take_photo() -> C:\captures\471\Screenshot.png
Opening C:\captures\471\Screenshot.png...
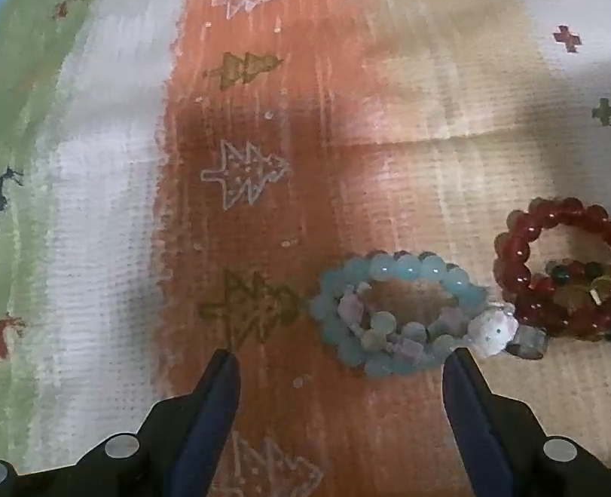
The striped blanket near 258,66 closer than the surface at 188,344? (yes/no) no
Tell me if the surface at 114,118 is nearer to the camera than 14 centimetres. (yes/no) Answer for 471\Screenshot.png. no
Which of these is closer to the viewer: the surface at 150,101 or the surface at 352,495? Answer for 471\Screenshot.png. the surface at 352,495
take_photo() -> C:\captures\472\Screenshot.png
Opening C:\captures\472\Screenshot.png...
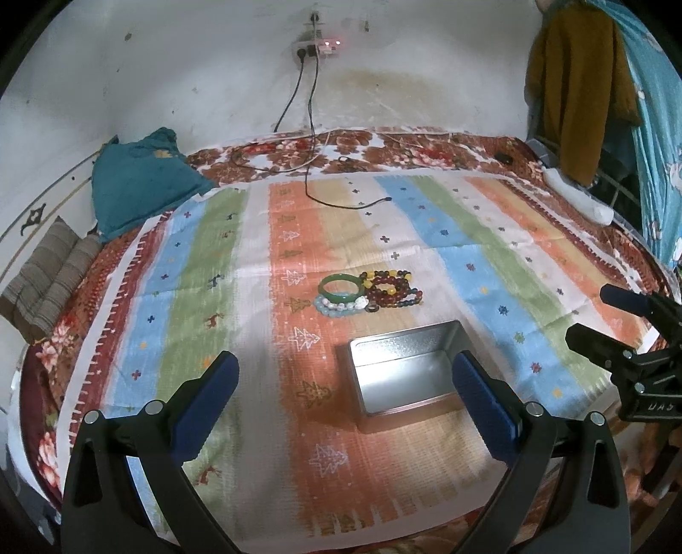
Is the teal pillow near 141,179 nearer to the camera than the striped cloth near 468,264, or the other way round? the striped cloth
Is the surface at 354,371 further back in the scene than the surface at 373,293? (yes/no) no
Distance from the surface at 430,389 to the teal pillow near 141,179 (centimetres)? about 94.3 centimetres
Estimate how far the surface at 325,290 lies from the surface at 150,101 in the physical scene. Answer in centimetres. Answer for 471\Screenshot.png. about 13.8 centimetres
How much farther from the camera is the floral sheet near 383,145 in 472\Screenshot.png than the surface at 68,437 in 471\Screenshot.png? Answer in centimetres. 74.2 centimetres
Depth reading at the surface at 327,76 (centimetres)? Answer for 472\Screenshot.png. about 80.4 centimetres
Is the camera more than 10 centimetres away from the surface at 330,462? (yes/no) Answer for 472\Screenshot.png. yes
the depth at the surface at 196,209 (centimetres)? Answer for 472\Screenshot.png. about 61.0 centimetres
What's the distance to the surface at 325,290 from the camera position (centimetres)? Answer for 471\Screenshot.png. about 18.9 centimetres
